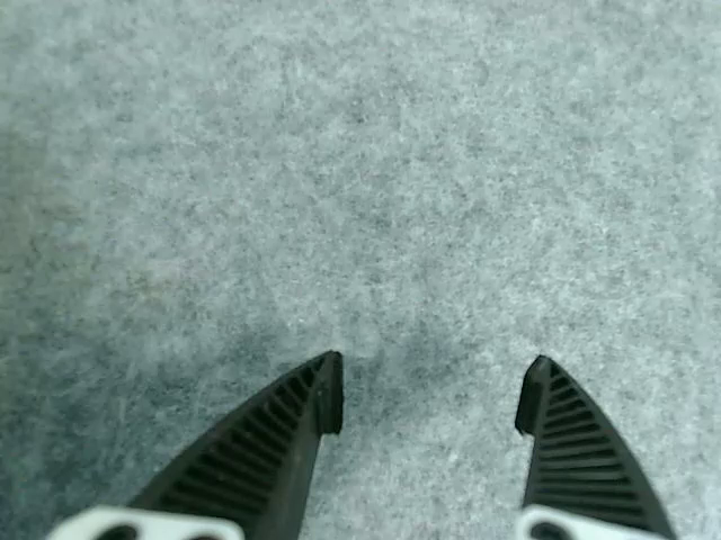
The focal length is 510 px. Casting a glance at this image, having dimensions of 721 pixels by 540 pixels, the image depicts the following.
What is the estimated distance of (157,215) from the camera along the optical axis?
5.52 inches

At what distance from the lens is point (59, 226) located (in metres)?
0.135

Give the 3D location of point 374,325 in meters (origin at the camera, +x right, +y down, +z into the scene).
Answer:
(0.000, 0.016, 0.143)

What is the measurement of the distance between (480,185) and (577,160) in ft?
0.120

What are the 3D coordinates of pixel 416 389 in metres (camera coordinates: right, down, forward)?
(0.012, 0.033, 0.140)

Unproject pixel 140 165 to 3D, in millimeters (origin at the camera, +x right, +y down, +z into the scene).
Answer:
(-65, -29, 143)

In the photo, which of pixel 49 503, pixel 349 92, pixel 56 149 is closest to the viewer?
pixel 49 503

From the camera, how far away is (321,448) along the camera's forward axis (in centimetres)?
13.2

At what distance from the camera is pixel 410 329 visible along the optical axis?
0.144 meters

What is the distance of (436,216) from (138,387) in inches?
3.71

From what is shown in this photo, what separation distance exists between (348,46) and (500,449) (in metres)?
0.132

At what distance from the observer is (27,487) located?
11.9 centimetres

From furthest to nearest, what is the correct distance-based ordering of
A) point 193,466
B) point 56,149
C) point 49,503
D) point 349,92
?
point 349,92 > point 56,149 > point 49,503 > point 193,466

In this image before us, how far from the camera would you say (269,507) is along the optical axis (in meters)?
0.081

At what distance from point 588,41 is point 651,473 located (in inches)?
5.74

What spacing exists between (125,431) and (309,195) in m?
0.078

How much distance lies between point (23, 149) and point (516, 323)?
14.6 cm

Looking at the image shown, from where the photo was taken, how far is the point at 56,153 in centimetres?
14.0

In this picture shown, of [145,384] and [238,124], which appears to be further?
[238,124]

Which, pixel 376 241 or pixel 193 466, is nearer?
pixel 193 466

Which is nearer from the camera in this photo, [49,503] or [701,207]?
[49,503]

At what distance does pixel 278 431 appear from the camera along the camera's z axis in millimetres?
96

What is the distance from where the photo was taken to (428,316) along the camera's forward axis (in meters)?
0.146
